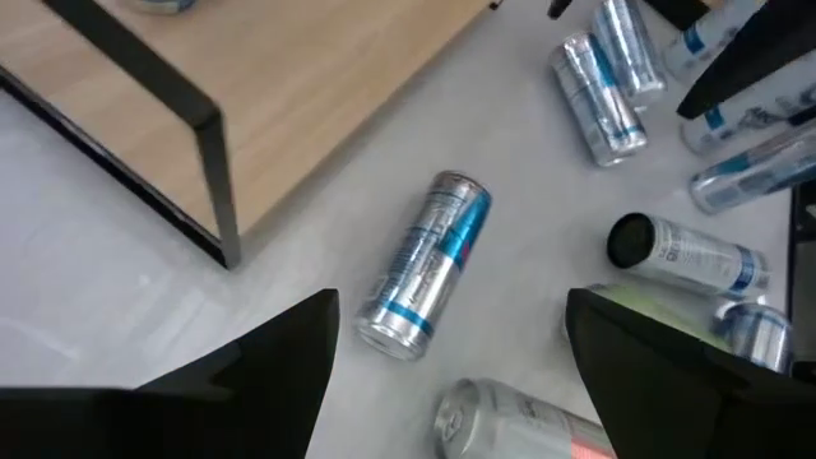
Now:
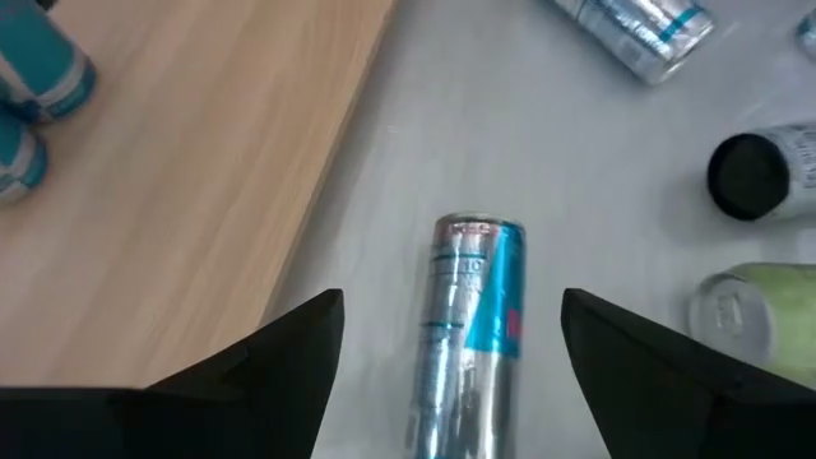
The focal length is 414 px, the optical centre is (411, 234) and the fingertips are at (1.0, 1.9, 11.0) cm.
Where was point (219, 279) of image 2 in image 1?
[291, 133]
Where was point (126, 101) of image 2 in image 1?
out of view
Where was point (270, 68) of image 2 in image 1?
[369, 25]
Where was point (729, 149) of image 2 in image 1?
[629, 220]
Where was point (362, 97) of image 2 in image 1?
[413, 81]
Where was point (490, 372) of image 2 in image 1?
[444, 267]
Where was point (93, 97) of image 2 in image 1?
out of view
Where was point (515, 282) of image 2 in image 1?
[477, 226]
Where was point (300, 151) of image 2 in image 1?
[371, 84]
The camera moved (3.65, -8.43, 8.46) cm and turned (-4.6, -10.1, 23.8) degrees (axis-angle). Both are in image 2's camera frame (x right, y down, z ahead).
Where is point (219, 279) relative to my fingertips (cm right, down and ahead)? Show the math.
Same point in image 1: (291, 133)
Lens distortion: small
Without the rotation = (291, 133) rotated by (4.6, 10.1, -23.8) degrees = (328, 144)
Parallax in y = 144 - 279 = -135 px
Pixels from centre = 144 - 234 = -90 px
Depth = (focal length * move down - pixels from centre * move ahead) / parallax = (414 * (-8.43) - (-90) * 8.46) / (-135) = (-3490.02 - (-761.4)) / (-135) = -2728.62 / (-135) = 20.2 cm
Right of the camera = (x - centre x) * depth / focal length = (219 - 411) * 20.2 / 414 = -9.4 cm
Down from the camera = (y - centre y) * depth / focal length = (279 - 234) * 20.2 / 414 = 2.2 cm
Offset = (right, down, depth) - fingertips = (-9.4, 2.2, 20.2) - (1.0, 1.9, 11.0) = (-10.4, 0.3, 9.2) cm
Between the fingers? no
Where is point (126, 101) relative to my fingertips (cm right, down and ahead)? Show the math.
Same point in image 1: out of view, so can't triangulate
Depth: about 23.5 cm
Right of the camera: about -16.4 cm
Down from the camera: about -7.6 cm
Offset = (right, down, depth) - fingertips = (-16.4, -7.6, 23.5) - (1.0, 1.9, 11.0) = (-17.4, -9.5, 12.5) cm
Between the fingers? no
